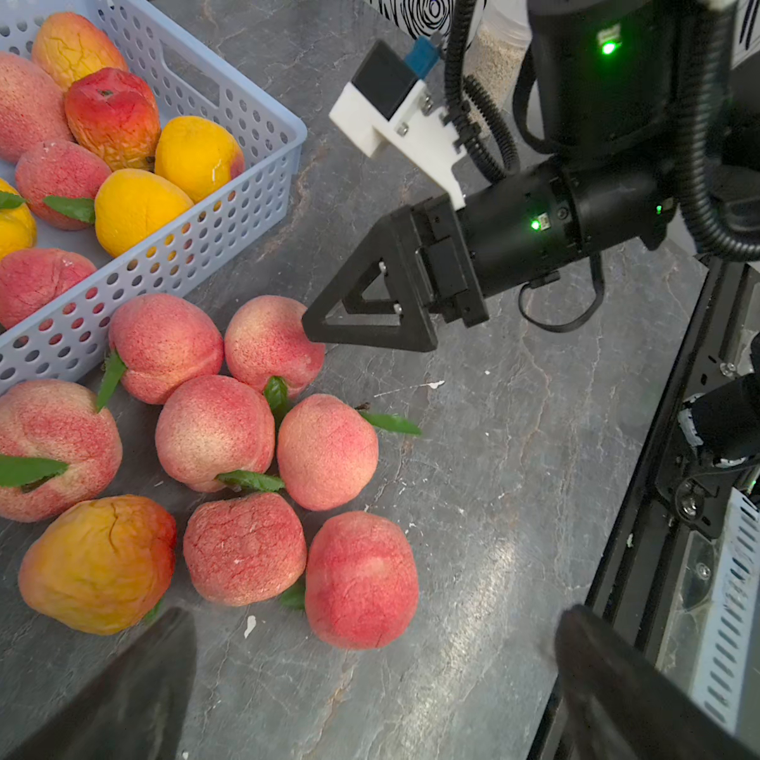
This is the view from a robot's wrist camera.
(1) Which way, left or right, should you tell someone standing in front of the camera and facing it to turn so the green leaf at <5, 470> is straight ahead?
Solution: right
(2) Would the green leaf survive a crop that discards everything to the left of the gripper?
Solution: no
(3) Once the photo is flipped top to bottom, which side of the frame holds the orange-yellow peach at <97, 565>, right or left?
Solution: left
